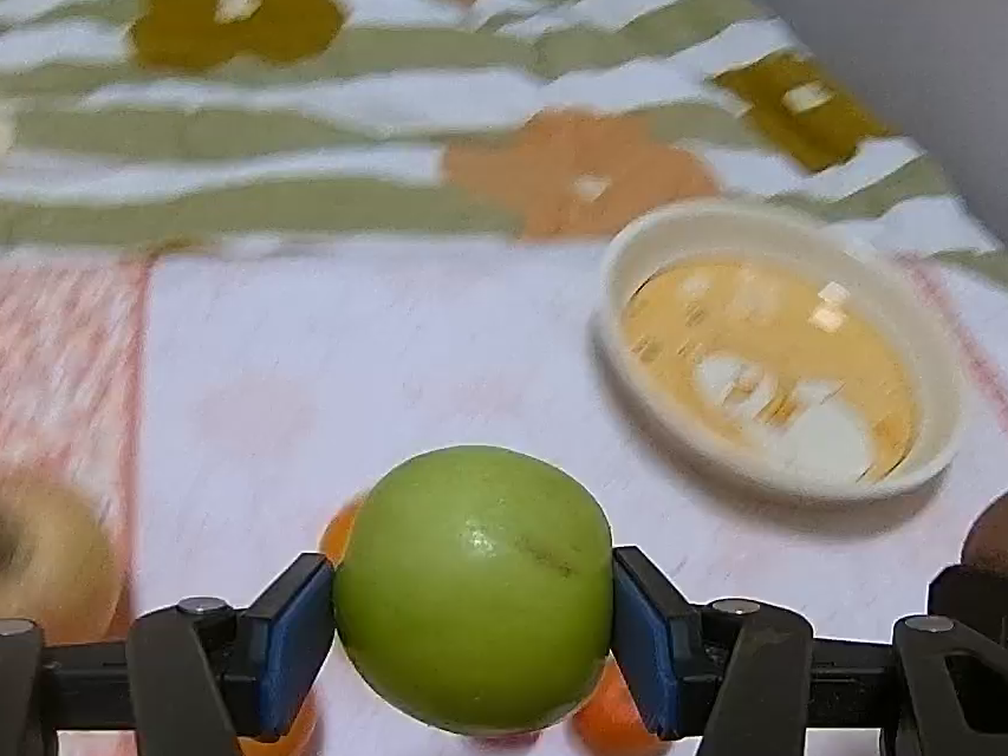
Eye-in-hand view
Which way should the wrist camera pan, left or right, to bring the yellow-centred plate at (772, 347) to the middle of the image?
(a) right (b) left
a
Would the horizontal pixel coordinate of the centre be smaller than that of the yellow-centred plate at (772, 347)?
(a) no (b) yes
b
